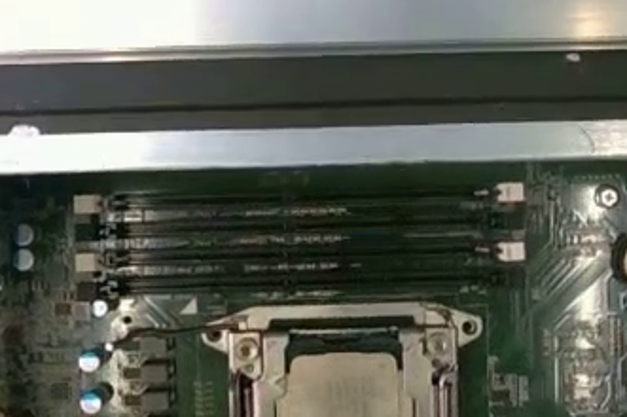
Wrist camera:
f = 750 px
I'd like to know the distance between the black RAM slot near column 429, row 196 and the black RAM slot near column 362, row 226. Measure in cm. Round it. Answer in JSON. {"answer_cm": 3}
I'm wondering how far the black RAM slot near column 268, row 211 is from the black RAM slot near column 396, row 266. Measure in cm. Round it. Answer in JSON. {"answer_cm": 5}
